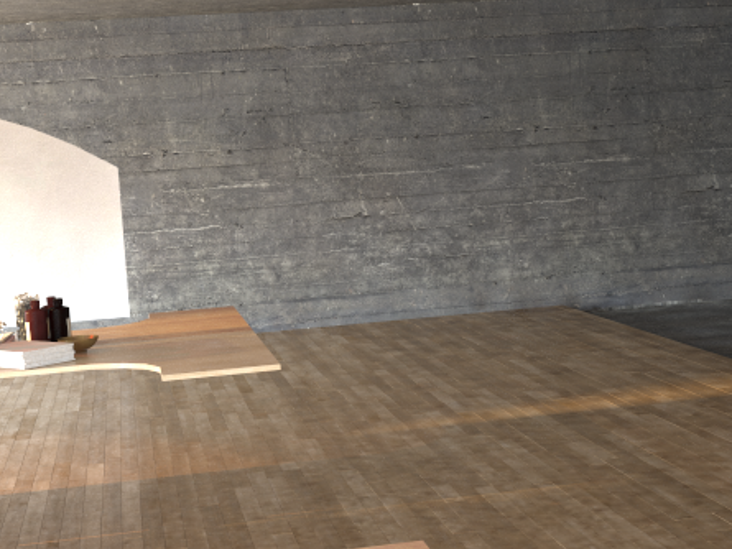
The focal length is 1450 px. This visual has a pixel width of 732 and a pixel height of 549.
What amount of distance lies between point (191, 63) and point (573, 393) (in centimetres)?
480

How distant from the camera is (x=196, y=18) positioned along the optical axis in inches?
444

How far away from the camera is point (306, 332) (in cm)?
1131

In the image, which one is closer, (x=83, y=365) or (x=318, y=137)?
(x=83, y=365)

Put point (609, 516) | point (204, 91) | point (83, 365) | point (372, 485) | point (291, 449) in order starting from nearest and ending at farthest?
point (83, 365)
point (609, 516)
point (372, 485)
point (291, 449)
point (204, 91)

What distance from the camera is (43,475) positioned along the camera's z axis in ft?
22.2

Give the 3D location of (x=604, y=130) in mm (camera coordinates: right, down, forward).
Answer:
(1968, -1188, 11889)

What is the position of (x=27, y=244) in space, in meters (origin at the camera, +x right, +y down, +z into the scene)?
(-2.66, -0.24, 11.51)

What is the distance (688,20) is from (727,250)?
1.96 m

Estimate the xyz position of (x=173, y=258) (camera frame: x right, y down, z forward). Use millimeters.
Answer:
(-1497, -125, 11378)

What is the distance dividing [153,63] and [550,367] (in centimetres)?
429

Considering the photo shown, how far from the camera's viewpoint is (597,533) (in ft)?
16.8

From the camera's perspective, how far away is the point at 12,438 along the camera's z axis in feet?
25.5

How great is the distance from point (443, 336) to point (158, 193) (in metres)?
2.54

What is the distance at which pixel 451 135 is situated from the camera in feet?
38.3

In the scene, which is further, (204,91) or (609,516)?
(204,91)

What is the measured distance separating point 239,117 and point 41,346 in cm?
647

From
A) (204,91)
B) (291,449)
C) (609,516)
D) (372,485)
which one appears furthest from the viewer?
(204,91)

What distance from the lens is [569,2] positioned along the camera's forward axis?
38.6 feet

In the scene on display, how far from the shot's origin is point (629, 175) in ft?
39.2

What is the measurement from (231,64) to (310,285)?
1841 mm

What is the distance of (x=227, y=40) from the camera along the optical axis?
11319 mm
